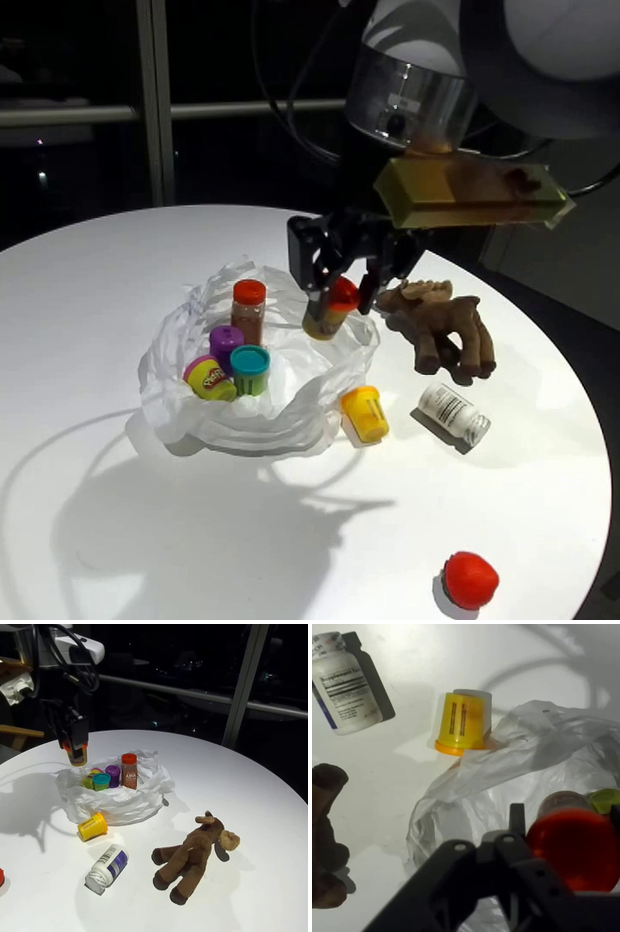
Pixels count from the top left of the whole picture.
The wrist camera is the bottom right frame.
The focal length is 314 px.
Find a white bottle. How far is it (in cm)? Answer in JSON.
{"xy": [341, 687], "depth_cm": 27.0}
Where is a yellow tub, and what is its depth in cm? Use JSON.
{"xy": [462, 719], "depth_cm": 29.0}
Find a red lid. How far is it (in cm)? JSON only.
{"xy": [579, 851], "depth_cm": 14.2}
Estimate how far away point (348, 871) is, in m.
0.41
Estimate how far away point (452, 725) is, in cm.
29.2
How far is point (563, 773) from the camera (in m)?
0.36
